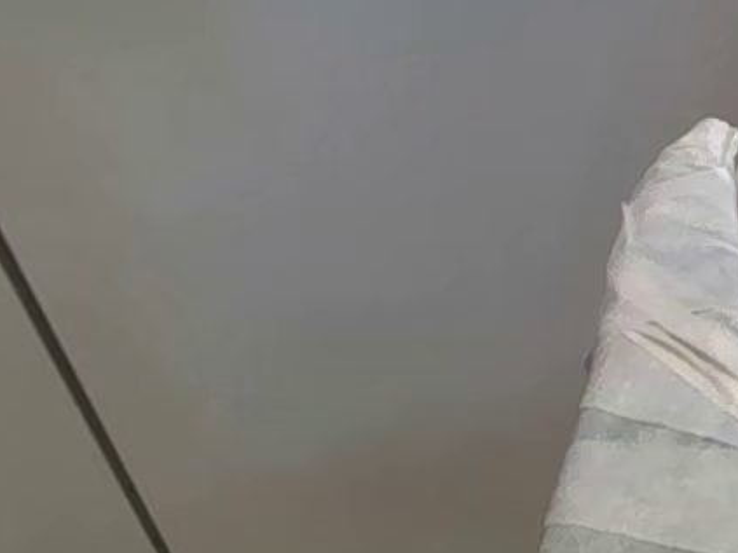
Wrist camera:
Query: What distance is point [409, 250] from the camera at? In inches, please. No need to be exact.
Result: Approximately 17in.
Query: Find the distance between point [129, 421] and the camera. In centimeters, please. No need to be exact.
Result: Approximately 46cm.
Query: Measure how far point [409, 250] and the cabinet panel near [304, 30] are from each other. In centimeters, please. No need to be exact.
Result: Approximately 10cm.
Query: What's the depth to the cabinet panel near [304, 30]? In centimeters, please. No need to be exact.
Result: Approximately 37cm.
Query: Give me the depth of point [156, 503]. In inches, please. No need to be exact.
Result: Approximately 20in.
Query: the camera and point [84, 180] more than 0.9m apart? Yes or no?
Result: No.
